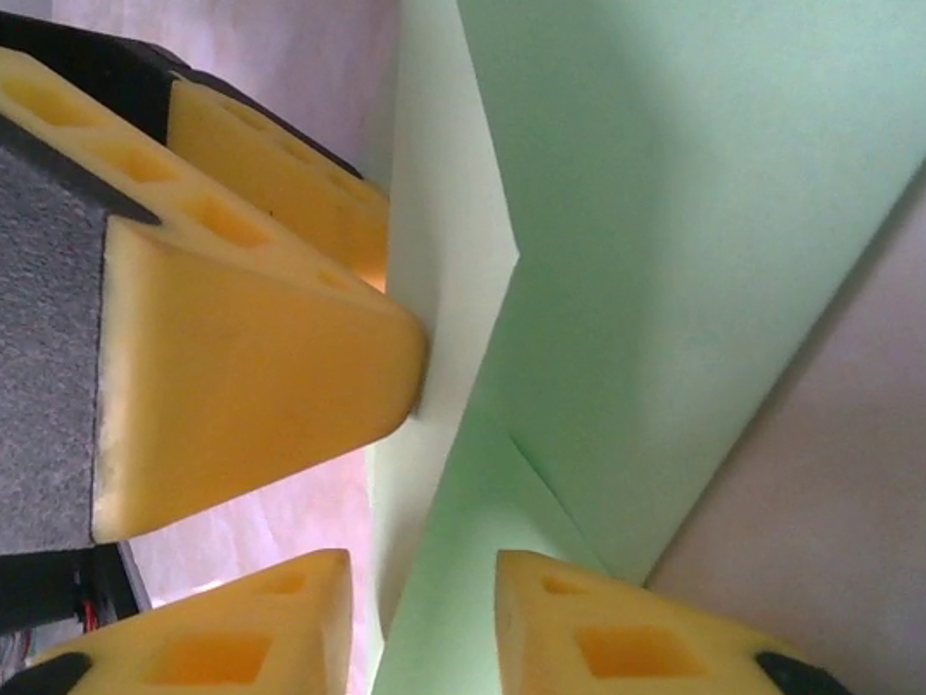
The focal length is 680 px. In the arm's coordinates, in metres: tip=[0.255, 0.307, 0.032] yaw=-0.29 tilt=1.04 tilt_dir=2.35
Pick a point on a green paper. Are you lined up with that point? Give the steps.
Green paper: at (721, 87)
Spot straight below the gripper: (532, 554)
Offset right in the picture ≈ 0.030 m
Offset up in the picture ≈ 0.063 m
Picture right, in the arm's axes = (cos(yaw), sin(yaw)) = (cos(-0.29), sin(-0.29)) = (0.958, -0.286)
Picture up, in the arm's axes = (-sin(yaw), cos(yaw)) = (0.286, 0.958)
Move = offset right × picture right + offset up × picture up = 0.030 × (0.958, -0.286) + 0.063 × (0.286, 0.958) = (0.047, 0.052) m
New position = tip + move = (0.255, 0.307) + (0.047, 0.052) = (0.302, 0.359) m
Length of the move = √(0.047² + 0.052²) = 0.070 m
Lined up (within 0.02 m)? 0.070 ≥ 0.02, so no
